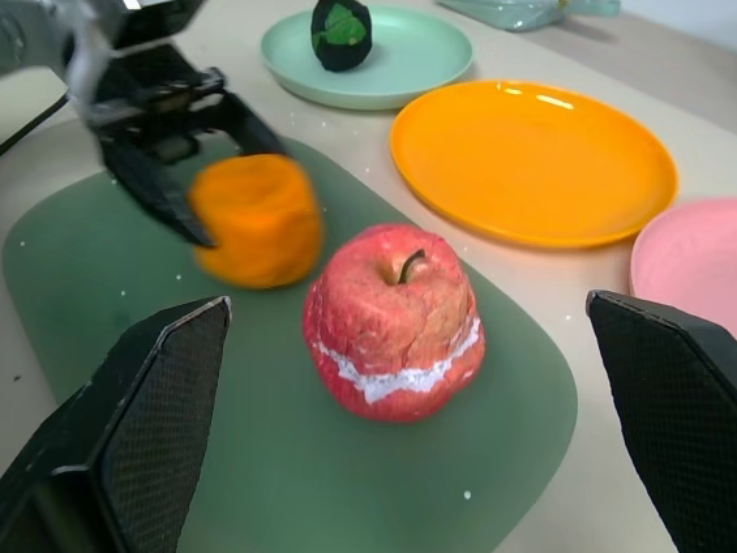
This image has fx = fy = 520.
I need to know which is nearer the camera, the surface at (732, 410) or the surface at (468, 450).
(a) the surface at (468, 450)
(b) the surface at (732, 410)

b

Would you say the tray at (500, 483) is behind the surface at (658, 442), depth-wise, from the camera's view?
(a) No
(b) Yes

b

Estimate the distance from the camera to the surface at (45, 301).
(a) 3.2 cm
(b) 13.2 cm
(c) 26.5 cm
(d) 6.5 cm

c

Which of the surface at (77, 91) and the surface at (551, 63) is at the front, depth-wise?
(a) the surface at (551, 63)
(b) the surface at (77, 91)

b

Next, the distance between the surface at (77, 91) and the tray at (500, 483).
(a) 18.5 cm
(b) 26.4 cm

b

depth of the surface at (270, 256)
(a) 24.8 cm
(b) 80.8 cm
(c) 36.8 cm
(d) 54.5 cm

a

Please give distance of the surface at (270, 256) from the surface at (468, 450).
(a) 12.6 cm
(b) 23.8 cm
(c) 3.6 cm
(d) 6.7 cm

a

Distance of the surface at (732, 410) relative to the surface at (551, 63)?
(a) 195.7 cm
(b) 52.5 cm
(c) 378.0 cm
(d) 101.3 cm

b

